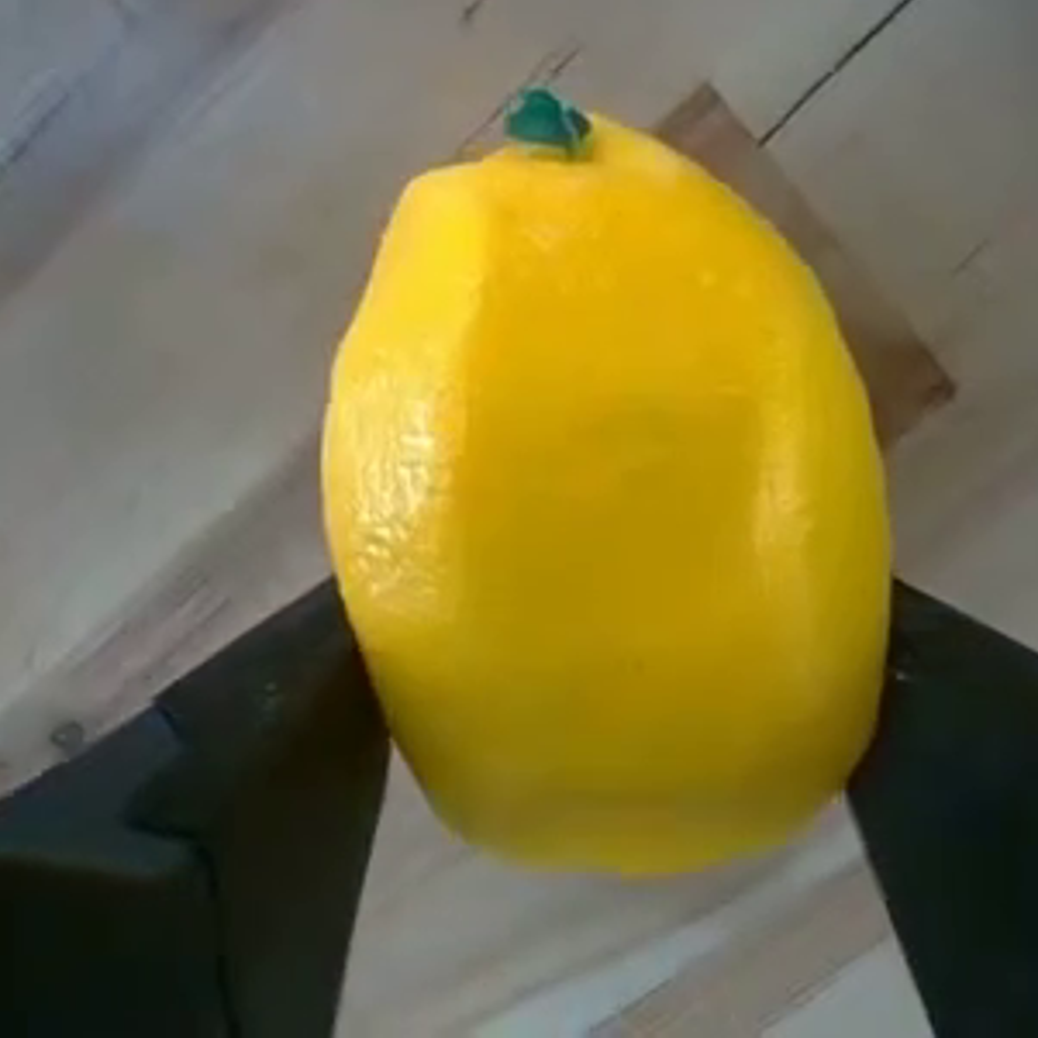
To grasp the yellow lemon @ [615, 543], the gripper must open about 4.1 cm.
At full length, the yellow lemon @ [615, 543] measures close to 5.8 cm.
